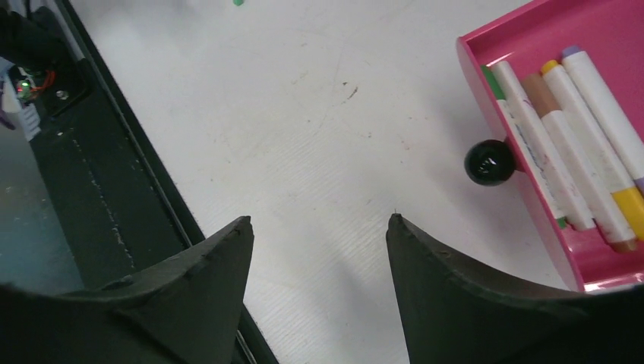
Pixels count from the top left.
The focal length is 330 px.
The horizontal offset in the image from the tool tip to the marker located at (595, 144) is 6.5 inches right.
Along the gripper's pointing direction, the marker located at (595, 144) lies ahead of the fingertips by 2.4 inches.
The gap from the gripper tips to the pink drawer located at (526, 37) is around 7.9 inches.
To be in line with the yellow cap located at (550, 64), the fingertips should slide 6.0 inches right.
With respect to the gripper tips, the lateral displacement of the black knob is 4.2 inches right.
